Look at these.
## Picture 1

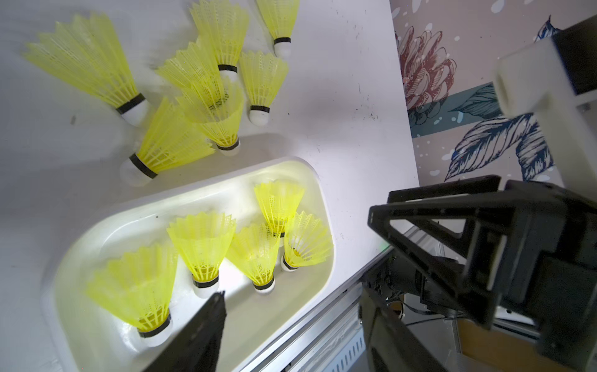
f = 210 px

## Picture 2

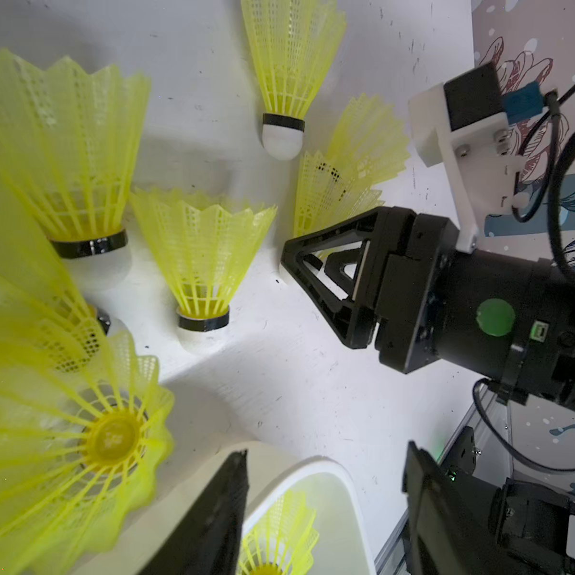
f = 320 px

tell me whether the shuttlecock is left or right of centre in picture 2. Left.
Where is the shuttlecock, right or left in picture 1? Left.
